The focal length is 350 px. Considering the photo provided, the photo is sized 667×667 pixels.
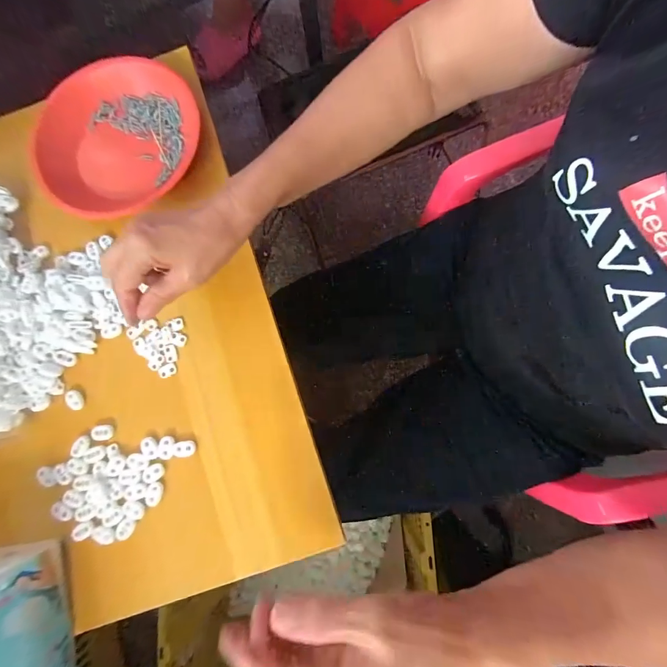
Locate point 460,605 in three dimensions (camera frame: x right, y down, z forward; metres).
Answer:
(0.083, 0.176, 0.225)

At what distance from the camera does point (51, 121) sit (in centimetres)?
42.0

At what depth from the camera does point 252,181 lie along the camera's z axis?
0.293 meters

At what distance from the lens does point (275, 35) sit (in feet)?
1.874

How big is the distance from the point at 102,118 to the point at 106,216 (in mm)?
142

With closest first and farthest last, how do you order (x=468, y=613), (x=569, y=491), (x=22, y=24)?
1. (x=468, y=613)
2. (x=569, y=491)
3. (x=22, y=24)

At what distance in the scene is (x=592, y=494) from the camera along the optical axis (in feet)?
1.222

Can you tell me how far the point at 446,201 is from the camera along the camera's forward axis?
1.516 feet

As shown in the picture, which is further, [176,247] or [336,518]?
[336,518]

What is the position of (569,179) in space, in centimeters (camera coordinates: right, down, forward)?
(15.0, -9.7, 22.0)

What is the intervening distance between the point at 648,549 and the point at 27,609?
0.517 meters

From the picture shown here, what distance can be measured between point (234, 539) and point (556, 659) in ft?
0.840

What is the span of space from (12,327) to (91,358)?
8.9cm

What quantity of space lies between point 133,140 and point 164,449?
1.176 feet

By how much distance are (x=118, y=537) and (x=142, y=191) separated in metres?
0.367

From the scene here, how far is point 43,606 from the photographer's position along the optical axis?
1.029 ft

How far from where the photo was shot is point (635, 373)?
0.708 feet

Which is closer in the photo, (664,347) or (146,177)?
(664,347)

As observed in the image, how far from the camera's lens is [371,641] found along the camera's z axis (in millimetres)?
205

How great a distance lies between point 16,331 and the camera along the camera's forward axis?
1.213 feet

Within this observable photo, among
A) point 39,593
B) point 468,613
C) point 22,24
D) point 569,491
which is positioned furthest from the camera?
point 22,24

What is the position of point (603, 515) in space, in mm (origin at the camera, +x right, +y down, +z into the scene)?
(280, 189, 360)
